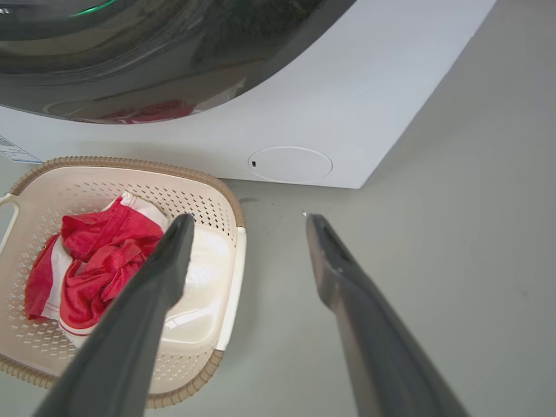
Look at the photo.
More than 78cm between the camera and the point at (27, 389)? No.
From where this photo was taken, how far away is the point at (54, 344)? Approx. 30.9cm.
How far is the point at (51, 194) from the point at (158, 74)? Approx. 29.7cm.
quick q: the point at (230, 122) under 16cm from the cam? No.
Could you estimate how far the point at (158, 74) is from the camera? Approx. 20.4cm.
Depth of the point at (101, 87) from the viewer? Approx. 22.0cm.
